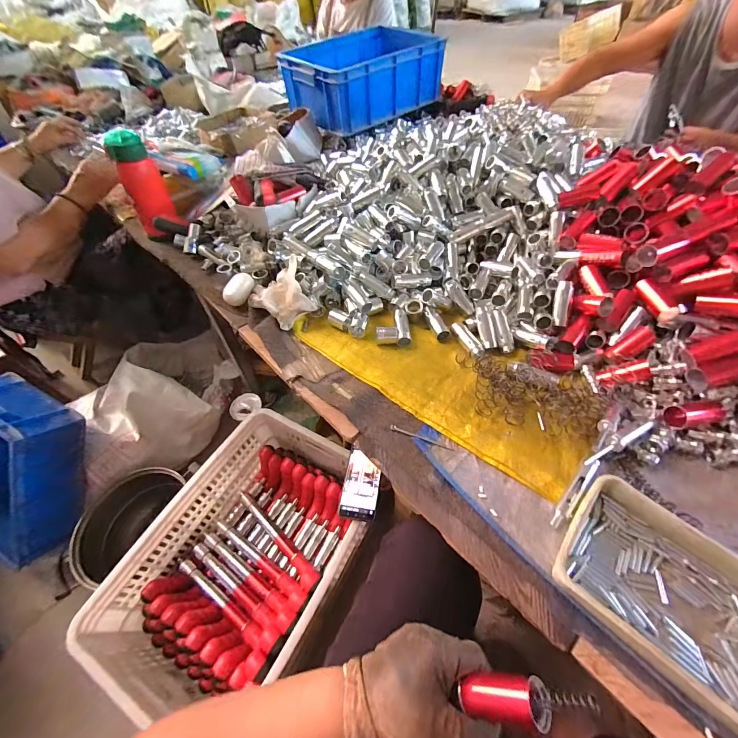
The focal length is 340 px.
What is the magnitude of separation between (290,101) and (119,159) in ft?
1.87

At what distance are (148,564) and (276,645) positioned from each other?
13.24 inches

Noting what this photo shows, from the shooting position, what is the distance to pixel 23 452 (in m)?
0.75

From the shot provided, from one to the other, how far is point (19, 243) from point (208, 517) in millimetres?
819

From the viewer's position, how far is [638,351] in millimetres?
495

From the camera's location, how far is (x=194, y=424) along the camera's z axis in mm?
1026

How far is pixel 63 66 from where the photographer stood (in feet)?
4.10

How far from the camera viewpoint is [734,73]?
101.1 centimetres

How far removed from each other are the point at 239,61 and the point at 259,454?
1942 mm

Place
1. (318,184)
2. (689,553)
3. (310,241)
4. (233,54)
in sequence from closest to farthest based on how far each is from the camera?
1. (689,553)
2. (310,241)
3. (318,184)
4. (233,54)

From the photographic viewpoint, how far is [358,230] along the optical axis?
2.012ft

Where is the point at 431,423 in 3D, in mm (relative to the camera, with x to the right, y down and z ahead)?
(87, 76, 467)

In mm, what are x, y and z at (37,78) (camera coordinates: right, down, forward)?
(-1191, -1043, 1212)

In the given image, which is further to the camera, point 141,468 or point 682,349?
point 141,468

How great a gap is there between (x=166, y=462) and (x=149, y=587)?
37.9 cm

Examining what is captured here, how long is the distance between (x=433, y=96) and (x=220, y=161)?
26.67 inches

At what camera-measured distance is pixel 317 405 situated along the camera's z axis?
499 millimetres

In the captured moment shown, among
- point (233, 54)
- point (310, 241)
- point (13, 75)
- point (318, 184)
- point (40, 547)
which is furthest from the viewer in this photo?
point (233, 54)

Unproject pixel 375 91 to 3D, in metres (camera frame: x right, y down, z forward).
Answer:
(0.016, -0.737, 0.896)

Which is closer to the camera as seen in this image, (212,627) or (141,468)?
(212,627)

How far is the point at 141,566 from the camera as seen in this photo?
2.290ft

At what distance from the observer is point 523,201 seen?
65.2cm

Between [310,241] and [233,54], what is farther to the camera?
[233,54]
